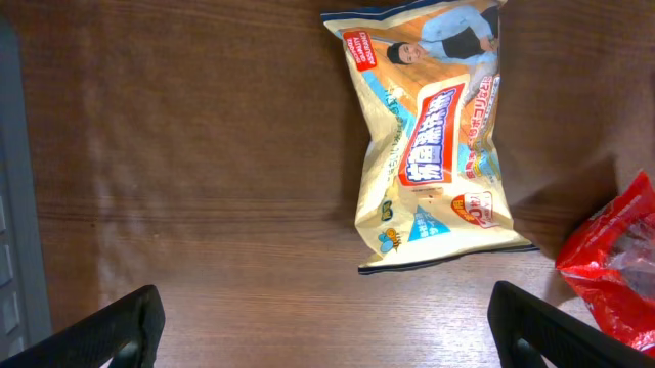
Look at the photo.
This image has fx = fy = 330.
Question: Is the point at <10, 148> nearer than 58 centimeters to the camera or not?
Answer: Yes

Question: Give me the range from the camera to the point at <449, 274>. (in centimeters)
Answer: Close to 31 centimeters.

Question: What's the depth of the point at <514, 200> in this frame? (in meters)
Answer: The camera is 0.30 meters from the point at <514, 200>.

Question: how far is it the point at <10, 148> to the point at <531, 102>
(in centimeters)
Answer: Approximately 42 centimeters.

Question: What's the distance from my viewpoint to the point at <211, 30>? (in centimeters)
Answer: 25 centimeters or so.

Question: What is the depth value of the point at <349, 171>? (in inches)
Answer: That's 11 inches.

